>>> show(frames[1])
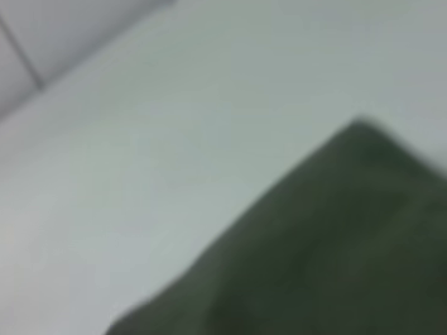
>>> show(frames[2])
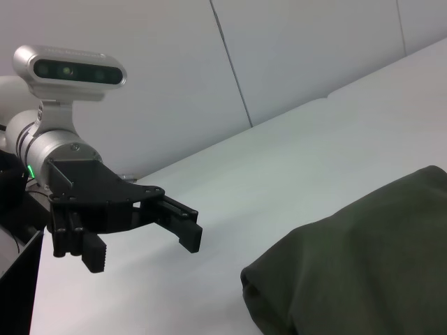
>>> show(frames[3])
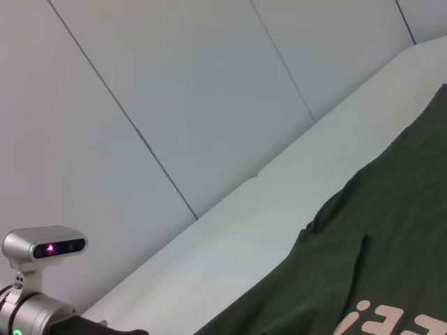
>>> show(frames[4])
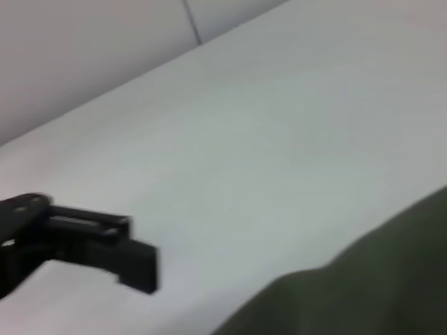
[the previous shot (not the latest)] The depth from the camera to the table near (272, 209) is 741 millimeters.
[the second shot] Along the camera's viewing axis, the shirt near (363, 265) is 322 millimeters out.
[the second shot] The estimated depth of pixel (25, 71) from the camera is 365 millimeters.
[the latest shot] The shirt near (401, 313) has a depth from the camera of 225 millimeters.
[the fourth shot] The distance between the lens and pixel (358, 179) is 388 millimeters.
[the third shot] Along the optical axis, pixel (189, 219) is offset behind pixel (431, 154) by 333 millimeters.
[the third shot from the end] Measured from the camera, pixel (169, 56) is 795 millimeters away.
